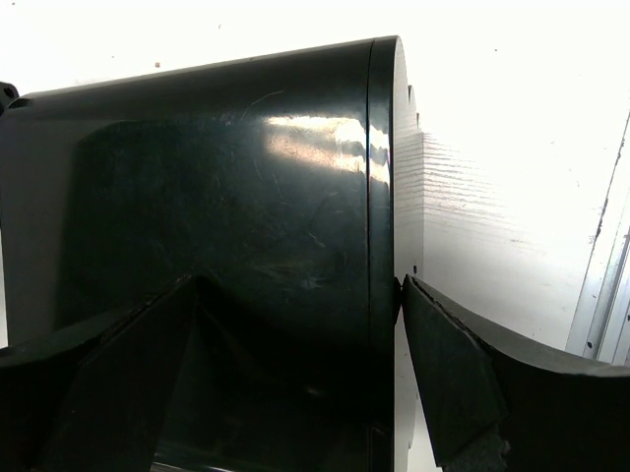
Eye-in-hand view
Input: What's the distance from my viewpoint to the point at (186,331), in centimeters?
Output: I'd say 14.2 cm.
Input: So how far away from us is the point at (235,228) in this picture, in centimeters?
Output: Estimated at 14.3 cm.
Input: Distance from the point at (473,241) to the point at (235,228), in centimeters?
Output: Best guess: 20.9 cm.
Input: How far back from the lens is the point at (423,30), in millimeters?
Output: I'd estimate 289 mm.
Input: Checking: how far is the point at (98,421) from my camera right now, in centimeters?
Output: It's about 8.4 cm away.
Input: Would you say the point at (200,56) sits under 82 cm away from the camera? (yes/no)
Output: Yes.
